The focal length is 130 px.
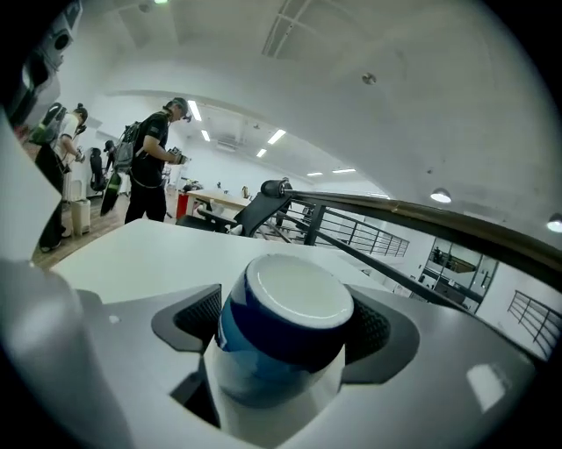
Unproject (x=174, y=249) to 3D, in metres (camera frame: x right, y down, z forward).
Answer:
(-0.191, 0.048, 0.198)

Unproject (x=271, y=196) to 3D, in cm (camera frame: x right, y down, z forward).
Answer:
(-8.1, -23.2, 117.2)

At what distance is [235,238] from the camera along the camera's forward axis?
341 mm

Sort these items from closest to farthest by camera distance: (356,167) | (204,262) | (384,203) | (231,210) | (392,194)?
(204,262) < (384,203) < (231,210) < (356,167) < (392,194)

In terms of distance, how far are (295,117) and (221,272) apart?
2.510 meters

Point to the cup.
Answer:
[281,324]

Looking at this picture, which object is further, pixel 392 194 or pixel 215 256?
pixel 392 194

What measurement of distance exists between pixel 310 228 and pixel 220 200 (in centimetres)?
90.9

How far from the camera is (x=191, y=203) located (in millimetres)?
1133

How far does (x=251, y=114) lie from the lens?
1.736 m

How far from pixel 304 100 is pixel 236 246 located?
2.612 meters

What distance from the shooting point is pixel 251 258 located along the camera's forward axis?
264 mm

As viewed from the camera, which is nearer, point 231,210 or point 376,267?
point 376,267

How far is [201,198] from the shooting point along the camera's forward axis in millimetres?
1130

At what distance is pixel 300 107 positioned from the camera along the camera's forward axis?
179.5 cm

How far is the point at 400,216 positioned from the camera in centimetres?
34.8

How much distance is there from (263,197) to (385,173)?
143.22 inches

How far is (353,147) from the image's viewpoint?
239.8 cm
